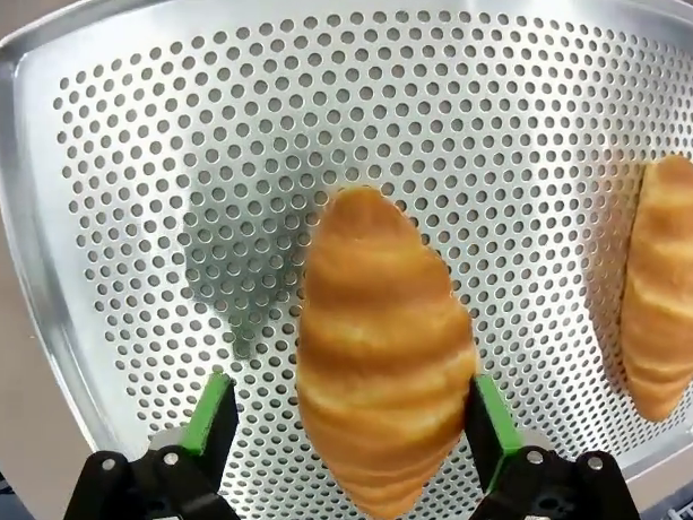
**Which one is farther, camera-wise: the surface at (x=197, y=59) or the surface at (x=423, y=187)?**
The surface at (x=423, y=187).

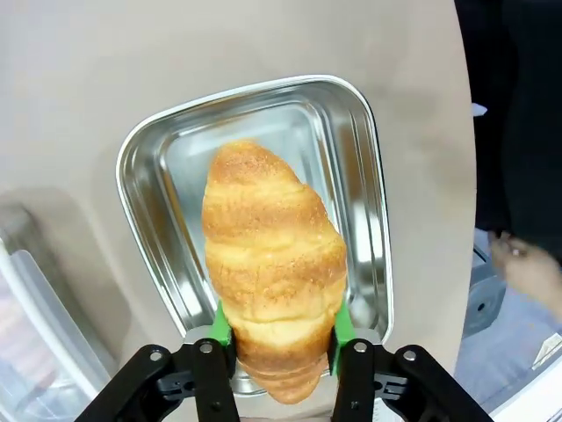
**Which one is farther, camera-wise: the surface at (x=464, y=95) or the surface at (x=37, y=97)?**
The surface at (x=464, y=95).

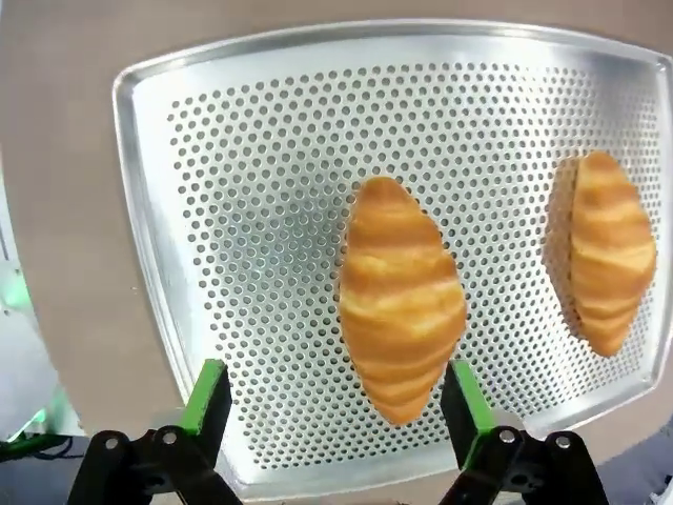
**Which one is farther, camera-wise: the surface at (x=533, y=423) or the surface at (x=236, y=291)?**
The surface at (x=533, y=423).

